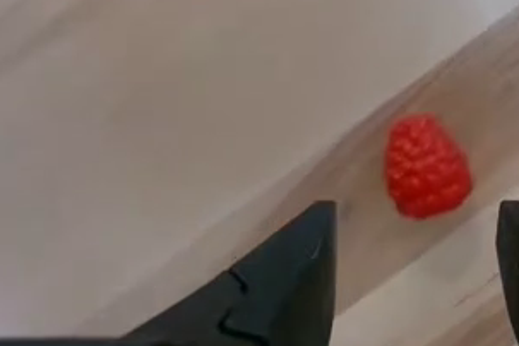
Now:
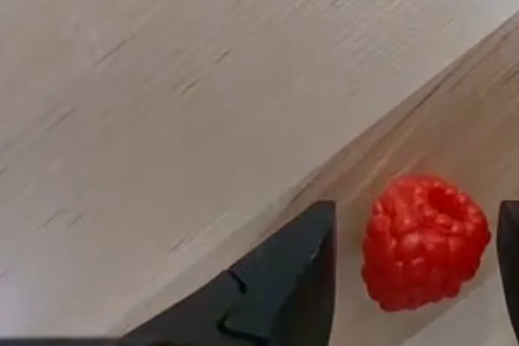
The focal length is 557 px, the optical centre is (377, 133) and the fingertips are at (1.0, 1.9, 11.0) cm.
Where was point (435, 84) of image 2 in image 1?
[438, 71]
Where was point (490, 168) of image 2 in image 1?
[477, 132]
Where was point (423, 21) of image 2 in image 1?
[432, 24]
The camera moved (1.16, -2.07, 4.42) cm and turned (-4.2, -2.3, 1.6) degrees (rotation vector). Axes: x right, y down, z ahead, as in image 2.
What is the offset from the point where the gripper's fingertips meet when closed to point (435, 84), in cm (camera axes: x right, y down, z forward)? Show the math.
Same point in image 1: (438, 71)
Lens distortion: small
Corrected for the turn = (438, 71) rotated by (4.2, 2.3, -1.6) degrees = (459, 27)
Shift in y = 27 - 84 = -57 px
Pixels from centre = 27 - 133 = -106 px
Depth = (focal length × move down - pixels from centre × move ahead) / shift = (557 × (-2.07) - (-106) × 4.42) / (-57) = (-1152.99 - (-468.52)) / (-57) = -684.47 / (-57) = 12.0 cm
Right of the camera = (x - centre x) × depth / focal length = (435 - 377) × 12.0 / 557 = 1.2 cm
Down from the camera = (y - centre y) × depth / focal length = (84 - 133) × 12.0 / 557 = -1.1 cm
From the fingertips = (right, down, depth) - fingertips = (1.2, -1.1, 12.0) - (1.0, 1.9, 11.0) = (0.2, -3.0, 1.0) cm
Between the fingers? no
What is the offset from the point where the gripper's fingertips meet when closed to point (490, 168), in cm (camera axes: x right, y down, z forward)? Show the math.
Same point in image 1: (477, 132)
Lens distortion: small
Corrected for the turn = (477, 132) rotated by (4.2, 2.3, -1.6) degrees = (500, 88)
Shift in y = 88 - 168 = -80 px
Pixels from centre = 88 - 133 = -45 px
Depth = (focal length × move down - pixels from centre × move ahead) / shift = (557 × (-2.07) - (-45) × 4.42) / (-80) = (-1152.99 - (-198.9)) / (-80) = -954.09 / (-80) = 11.9 cm
Right of the camera = (x - centre x) × depth / focal length = (490 - 377) × 11.9 / 557 = 2.4 cm
Down from the camera = (y - centre y) × depth / focal length = (168 - 133) × 11.9 / 557 = 0.7 cm
From the fingertips = (right, down, depth) - fingertips = (2.4, 0.7, 11.9) - (1.0, 1.9, 11.0) = (1.4, -1.2, 0.9) cm
Between the fingers? maybe
